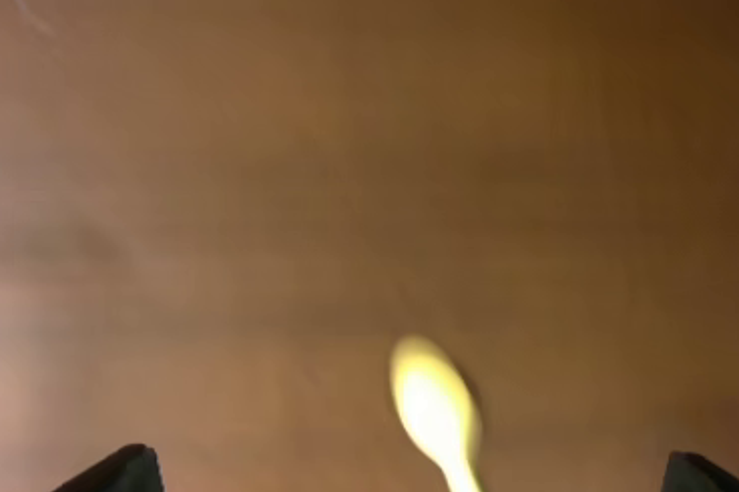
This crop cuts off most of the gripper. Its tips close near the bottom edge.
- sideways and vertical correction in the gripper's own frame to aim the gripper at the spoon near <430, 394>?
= Right 0.3 inches, down 4.9 inches
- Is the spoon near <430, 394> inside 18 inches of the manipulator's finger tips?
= Yes
